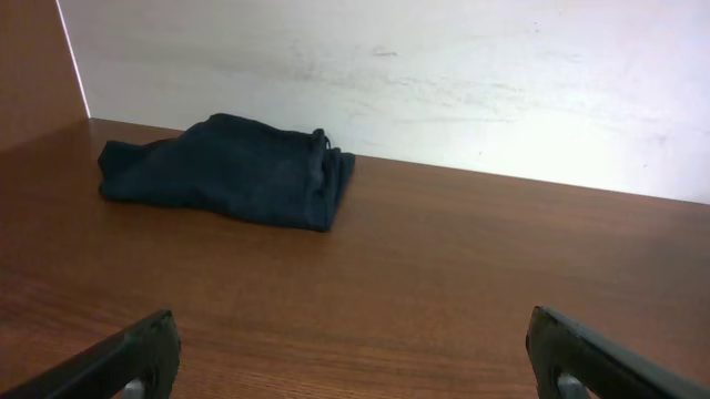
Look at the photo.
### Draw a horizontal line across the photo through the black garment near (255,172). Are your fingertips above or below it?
Below

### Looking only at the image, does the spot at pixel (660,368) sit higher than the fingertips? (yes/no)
No

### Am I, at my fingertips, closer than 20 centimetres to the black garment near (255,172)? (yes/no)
No

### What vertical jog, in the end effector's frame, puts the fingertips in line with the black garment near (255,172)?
Down by 10.0 centimetres

